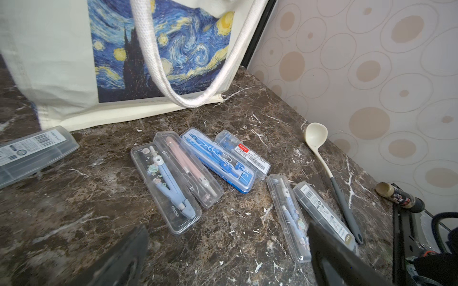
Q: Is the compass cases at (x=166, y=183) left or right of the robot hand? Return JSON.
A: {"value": "left"}
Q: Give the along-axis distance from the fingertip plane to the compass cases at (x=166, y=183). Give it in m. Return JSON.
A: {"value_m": 0.122}
